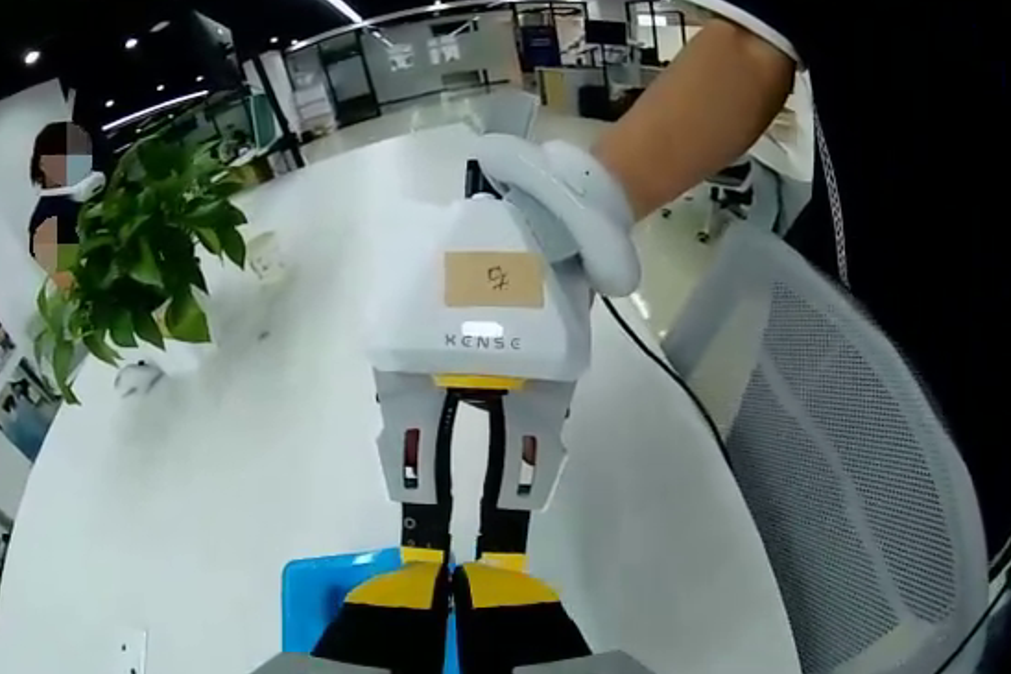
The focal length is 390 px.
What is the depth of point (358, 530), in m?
0.30
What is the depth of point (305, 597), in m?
0.24
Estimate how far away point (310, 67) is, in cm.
391.7
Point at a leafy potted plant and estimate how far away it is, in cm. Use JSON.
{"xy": [165, 205], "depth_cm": 34.4}
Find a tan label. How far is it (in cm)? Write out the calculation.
Position in the image: (480, 276)
Edge pixels: (445, 279), (543, 279)
Span in pixels = 543 - 445 = 98 px
Physical span ≈ 2.5 cm
Depth = focal length * physical span / span in pixels = 390 * 2.5 / 98 = 9.9 cm
